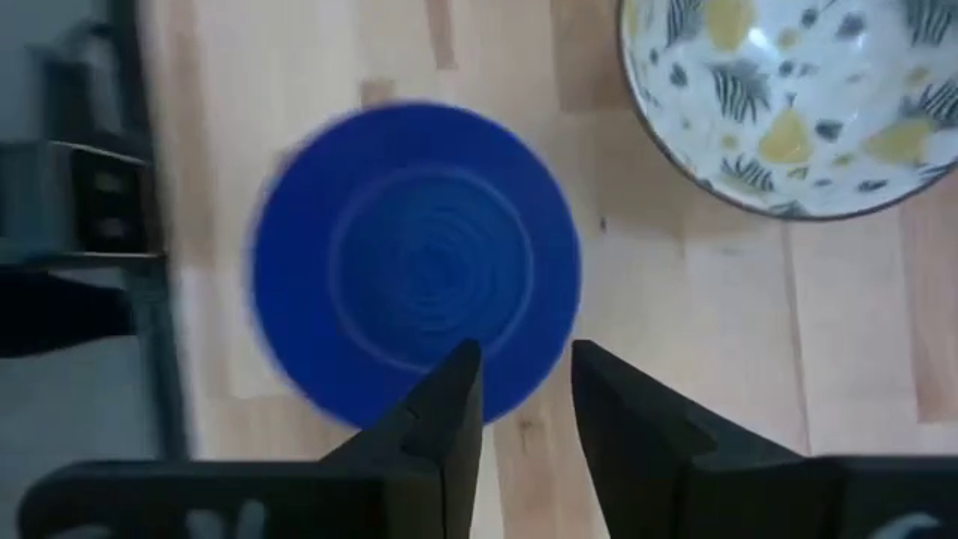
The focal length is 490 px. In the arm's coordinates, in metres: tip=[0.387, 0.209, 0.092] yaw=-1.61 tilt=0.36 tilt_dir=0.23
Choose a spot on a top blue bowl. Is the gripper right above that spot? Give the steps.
Top blue bowl: pixel (416, 246)
Spot straight below the gripper: (528, 314)
Error right in the image ≈ -0.049 m
Error up in the image ≈ 0.028 m
Image right, in the arm's axes = (cos(yaw), sin(yaw)) = (cos(-1.61), sin(-1.61)) = (-0.039, -0.999)
Image up, in the arm's axes = (-sin(yaw), cos(yaw)) = (0.999, -0.039)
Move = error right · image right + error up · image up = -0.049 · (-0.039, -0.999) + 0.028 · (0.999, -0.039) = (0.030, 0.048) m
Goal = tip + move = (0.387, 0.209) + (0.030, 0.048) = (0.417, 0.257) m
Length of the move = √(0.030² + 0.048²) = 0.057 m
Lined up (within 0.02 m)? 0.057 ≥ 0.02, so no
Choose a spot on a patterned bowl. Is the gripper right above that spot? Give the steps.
Patterned bowl: pixel (797, 92)
Spot straight below the gripper: (528, 314)
Error right in the image ≈ 0.106 m
Error up in the image ≈ 0.089 m
Image right, in the arm's axes = (cos(yaw), sin(yaw)) = (cos(-1.61), sin(-1.61)) = (-0.039, -0.999)
Image up, in the arm's axes = (-sin(yaw), cos(yaw)) = (0.999, -0.039)
Move = error right · image right + error up · image up = 0.106 · (-0.039, -0.999) + 0.089 · (0.999, -0.039) = (0.085, -0.109) m
Goal = tip + move = (0.387, 0.209) + (0.085, -0.109) = (0.472, 0.100) m
Length of the move = √(0.085² + (-0.109)²) = 0.138 m
Lined up (within 0.02 m)? 0.138 ≥ 0.02, so no
